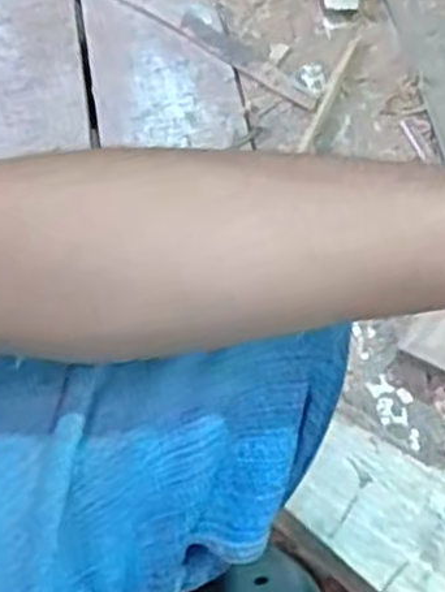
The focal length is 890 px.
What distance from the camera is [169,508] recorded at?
0.35 meters

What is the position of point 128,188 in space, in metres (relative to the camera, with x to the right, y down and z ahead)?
(-0.032, -0.037, 0.296)

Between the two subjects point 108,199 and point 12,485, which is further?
point 12,485

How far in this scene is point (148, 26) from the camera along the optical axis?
3.114 feet

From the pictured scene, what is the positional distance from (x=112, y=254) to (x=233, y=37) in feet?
2.34

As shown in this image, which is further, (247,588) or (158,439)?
(247,588)

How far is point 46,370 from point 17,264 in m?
0.07

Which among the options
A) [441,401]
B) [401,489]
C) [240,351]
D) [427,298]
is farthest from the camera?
[441,401]

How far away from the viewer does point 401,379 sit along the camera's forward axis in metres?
0.77

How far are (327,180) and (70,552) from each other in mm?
182

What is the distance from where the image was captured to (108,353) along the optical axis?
0.31 meters

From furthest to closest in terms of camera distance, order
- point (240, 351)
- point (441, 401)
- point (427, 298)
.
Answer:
1. point (441, 401)
2. point (240, 351)
3. point (427, 298)

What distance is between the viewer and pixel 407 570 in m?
0.61

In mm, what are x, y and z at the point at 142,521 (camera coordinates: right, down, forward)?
(-31, 86, 350)

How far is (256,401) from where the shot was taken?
33.4 centimetres

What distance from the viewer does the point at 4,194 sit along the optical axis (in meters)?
0.31

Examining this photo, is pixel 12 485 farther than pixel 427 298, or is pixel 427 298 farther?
pixel 12 485

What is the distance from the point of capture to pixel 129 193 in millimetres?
296

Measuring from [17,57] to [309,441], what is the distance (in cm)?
72.2

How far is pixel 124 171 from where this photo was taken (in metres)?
0.30

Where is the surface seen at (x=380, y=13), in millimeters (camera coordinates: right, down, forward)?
(173, -308, 945)

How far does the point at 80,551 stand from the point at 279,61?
678 mm

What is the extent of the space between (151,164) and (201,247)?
0.04m
